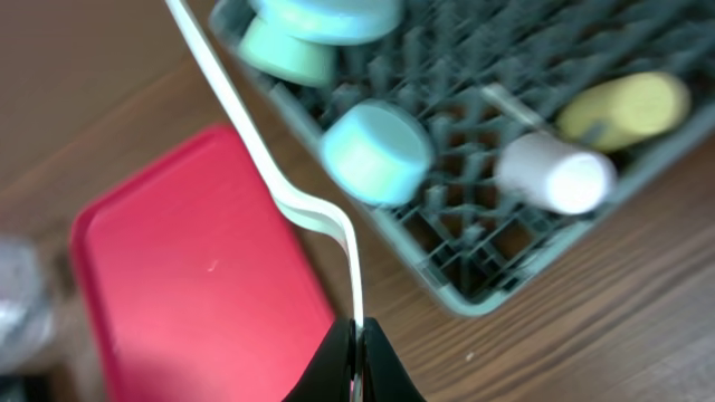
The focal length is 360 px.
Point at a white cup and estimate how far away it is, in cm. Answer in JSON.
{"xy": [556, 173], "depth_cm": 31.6}
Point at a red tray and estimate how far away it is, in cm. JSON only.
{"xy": [212, 314], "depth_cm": 46.3}
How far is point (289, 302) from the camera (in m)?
0.447
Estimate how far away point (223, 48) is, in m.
0.582
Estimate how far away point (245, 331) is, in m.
0.449
